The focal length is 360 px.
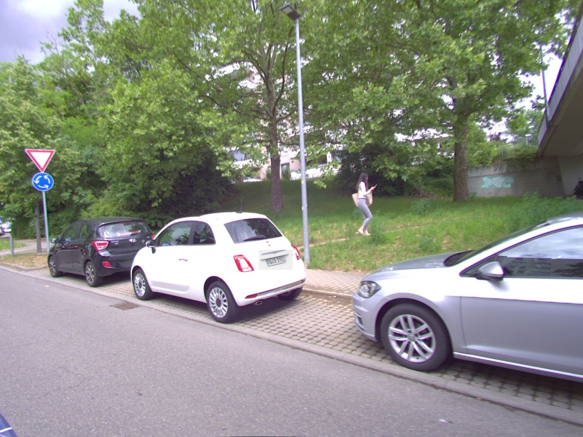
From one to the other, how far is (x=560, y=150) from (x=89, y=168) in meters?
28.3

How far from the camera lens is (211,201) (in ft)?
69.4

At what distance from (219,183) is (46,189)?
1312cm

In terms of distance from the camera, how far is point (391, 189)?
22.8 m

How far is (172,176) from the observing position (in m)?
16.5

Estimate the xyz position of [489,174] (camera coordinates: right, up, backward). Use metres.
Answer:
(14.25, 3.07, -27.55)

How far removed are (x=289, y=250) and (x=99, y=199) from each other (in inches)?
769

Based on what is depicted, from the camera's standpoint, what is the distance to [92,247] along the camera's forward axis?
762 centimetres

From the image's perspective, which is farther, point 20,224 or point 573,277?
point 20,224

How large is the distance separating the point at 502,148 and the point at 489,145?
338 centimetres

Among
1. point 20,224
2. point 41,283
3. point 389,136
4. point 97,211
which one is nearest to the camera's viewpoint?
point 41,283

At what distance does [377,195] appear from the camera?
922 inches

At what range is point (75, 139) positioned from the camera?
21.4 m

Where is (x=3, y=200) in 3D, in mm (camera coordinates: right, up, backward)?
(-22553, 1341, -26790)

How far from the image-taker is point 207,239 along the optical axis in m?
5.17

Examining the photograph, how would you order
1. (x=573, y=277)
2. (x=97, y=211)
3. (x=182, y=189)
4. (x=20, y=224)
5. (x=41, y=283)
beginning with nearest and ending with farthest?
(x=573, y=277)
(x=41, y=283)
(x=97, y=211)
(x=182, y=189)
(x=20, y=224)

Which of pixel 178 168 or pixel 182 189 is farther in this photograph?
pixel 182 189

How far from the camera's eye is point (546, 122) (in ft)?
67.5

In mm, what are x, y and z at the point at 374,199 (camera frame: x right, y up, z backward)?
(5002, 1123, -22567)

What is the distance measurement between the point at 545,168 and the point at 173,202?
2455cm

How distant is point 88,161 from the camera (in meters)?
19.5

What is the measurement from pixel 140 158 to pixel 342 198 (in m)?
11.7

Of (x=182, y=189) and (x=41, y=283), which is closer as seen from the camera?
(x=41, y=283)
